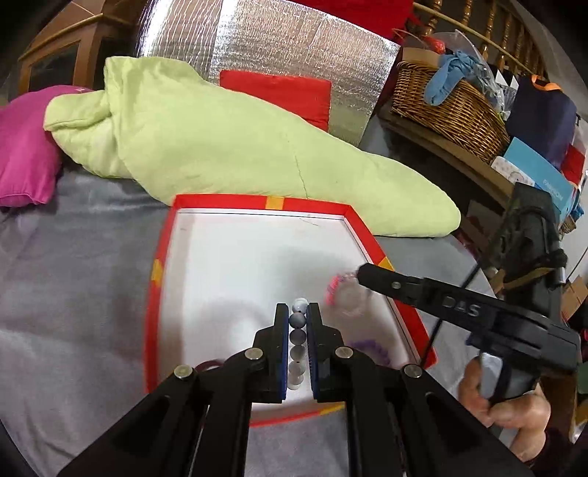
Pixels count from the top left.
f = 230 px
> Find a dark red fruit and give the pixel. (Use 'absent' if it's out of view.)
absent
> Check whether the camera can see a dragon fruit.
no
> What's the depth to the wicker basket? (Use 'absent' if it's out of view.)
It's about 0.465 m away.
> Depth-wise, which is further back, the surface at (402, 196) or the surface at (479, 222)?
The surface at (479, 222) sits farther back.
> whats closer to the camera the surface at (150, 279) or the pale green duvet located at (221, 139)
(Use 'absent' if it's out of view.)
The surface at (150, 279) is nearer the lens.
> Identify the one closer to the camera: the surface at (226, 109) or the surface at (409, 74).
The surface at (226, 109), I think.
